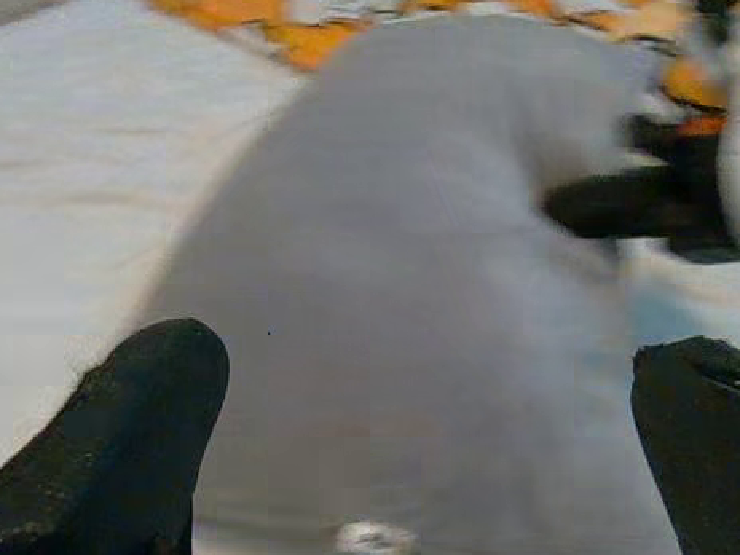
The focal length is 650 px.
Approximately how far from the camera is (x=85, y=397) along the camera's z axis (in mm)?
75

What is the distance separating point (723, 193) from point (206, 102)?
0.55 meters

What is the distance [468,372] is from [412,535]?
0.06 meters

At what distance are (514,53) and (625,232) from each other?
141mm

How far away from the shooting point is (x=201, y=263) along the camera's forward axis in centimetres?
28.3

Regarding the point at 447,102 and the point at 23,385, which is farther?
the point at 23,385

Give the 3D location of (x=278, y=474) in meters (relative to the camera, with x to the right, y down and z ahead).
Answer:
(-0.034, 0.073, 0.239)

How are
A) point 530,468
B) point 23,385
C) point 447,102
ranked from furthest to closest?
point 23,385, point 447,102, point 530,468

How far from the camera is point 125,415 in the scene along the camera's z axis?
7.0 cm

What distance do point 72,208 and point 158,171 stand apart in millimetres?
79

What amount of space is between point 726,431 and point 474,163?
0.23 meters

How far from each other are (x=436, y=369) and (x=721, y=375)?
0.473 feet

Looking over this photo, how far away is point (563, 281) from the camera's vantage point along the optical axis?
0.830 ft

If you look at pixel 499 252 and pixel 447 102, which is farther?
pixel 447 102

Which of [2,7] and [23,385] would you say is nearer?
[23,385]

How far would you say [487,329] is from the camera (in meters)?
0.23

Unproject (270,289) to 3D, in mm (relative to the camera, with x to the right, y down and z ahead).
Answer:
(-39, 5, 255)

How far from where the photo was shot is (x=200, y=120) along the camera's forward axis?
65.2 cm

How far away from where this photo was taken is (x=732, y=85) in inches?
10.36

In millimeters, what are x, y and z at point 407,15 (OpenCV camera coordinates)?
(45, -314, 802)

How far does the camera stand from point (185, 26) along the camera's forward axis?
0.85 m

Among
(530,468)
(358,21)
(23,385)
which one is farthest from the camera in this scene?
(358,21)

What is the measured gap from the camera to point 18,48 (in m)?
0.84
